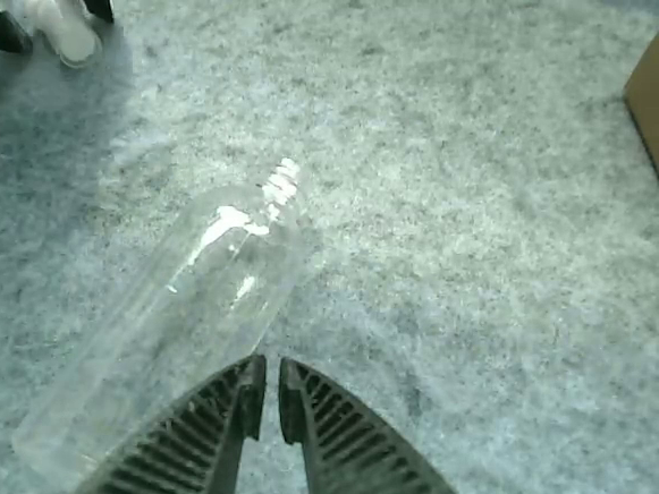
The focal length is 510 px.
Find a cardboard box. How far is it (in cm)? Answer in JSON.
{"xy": [642, 87], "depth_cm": 18.5}
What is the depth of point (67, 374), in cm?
17.2
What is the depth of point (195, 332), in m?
0.175
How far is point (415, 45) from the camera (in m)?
0.215
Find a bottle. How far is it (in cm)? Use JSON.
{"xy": [196, 312], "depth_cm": 17.7}
